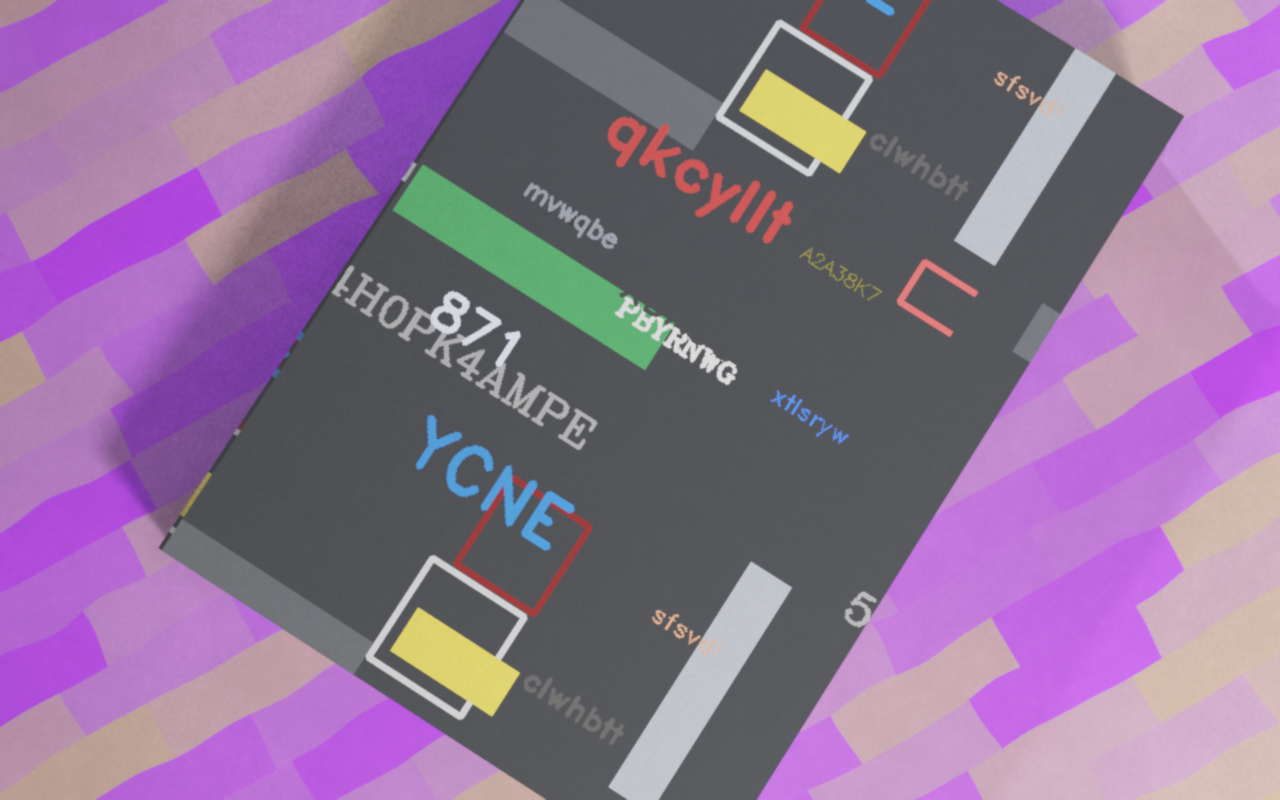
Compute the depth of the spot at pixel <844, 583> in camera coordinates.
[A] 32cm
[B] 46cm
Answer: B
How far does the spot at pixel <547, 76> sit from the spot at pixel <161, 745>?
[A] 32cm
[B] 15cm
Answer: B
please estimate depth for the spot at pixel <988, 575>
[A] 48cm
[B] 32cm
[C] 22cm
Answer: A
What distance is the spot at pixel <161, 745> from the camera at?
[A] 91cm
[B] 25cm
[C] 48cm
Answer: C
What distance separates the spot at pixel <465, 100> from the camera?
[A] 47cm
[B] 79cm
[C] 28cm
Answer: A
